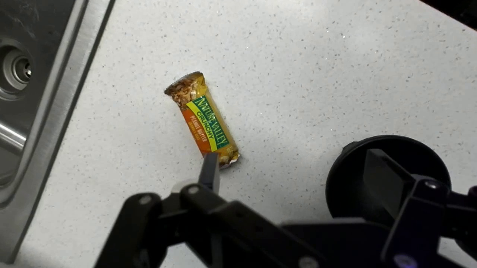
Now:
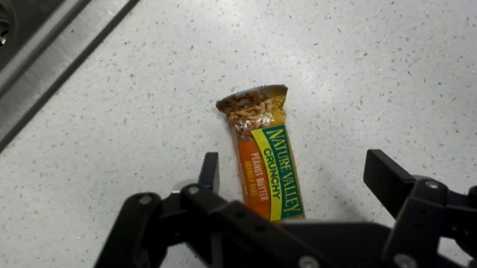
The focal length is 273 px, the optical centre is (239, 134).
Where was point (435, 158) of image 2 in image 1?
[309, 90]
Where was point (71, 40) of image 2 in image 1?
[73, 74]
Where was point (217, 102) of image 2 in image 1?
[165, 90]
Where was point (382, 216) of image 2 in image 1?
[283, 133]
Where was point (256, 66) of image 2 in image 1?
[184, 59]
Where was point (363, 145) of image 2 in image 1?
[262, 93]
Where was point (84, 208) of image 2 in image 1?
[114, 168]
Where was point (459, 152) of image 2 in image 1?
[324, 82]
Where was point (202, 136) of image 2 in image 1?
[165, 112]
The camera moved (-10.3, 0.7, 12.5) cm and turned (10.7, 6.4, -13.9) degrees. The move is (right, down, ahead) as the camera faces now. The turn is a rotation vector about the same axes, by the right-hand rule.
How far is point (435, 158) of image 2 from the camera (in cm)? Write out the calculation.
In image 1: (309, 90)
Lens distortion: small
Without the rotation = (309, 90) rotated by (-10.7, -6.4, 13.9) degrees = (279, 155)
Disparity in x = 279 - 435 = -156 px
Pixels from centre = 279 - 239 = 40 px
Depth = (focal length * move right - pixels from centre * move ahead) / disparity = (273 * (-10.3) - 40 * 12.5) / (-156) = (-2811.9 - 500) / (-156) = -3311.9 / (-156) = 21.2 cm
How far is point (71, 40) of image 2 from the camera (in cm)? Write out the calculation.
In image 1: (73, 74)
Lens distortion: small
Without the rotation = (73, 74) rotated by (-10.7, -6.4, 13.9) degrees = (50, 80)
Disparity in y = 80 - 40 = 40 px
Pixels from centre = 80 - 134 = -54 px
Depth = (focal length * move down - pixels from centre * move ahead) / disparity = (273 * 0.7 - (-54) * 12.5) / 40 = (191.1 - (-675)) / 40 = 866.1 / 40 = 21.7 cm
